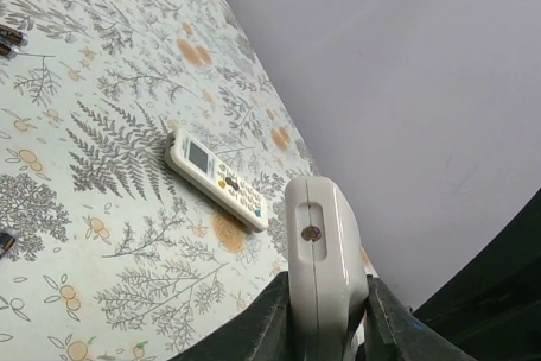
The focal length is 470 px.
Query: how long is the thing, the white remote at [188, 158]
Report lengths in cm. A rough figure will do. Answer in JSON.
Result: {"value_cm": 13}
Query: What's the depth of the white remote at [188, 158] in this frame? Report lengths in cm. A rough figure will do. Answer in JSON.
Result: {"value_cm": 42}
